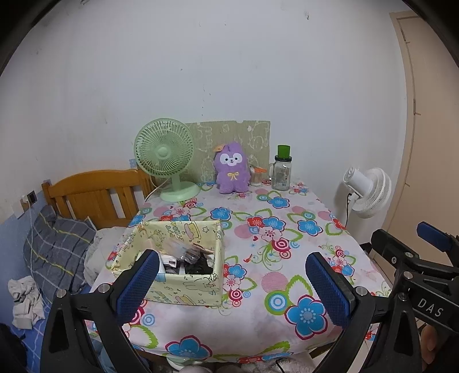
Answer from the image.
Pushing the white fan @ <370, 192> away from the green desk fan @ <166, 160>: left or right, camera view?
[A] right
[B] left

[A]

Looking through the back of a transparency of this image, is the green lid on the left or right of the green desk fan @ <166, 160>?
[A] right
[B] left

[B]

Which would survive longer if the image were gradually cropped from the right: the green lid or the white fan @ <370, 192>?
[A] the white fan
[B] the green lid

[B]

